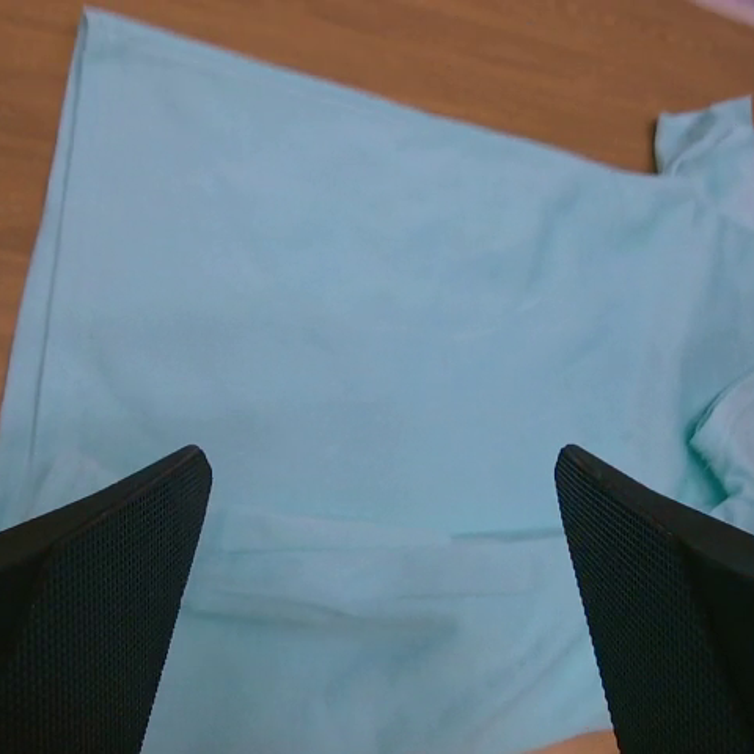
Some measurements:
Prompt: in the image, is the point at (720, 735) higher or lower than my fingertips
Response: lower

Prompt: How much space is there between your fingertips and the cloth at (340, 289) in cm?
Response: 16.9

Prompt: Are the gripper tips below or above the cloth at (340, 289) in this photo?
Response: below

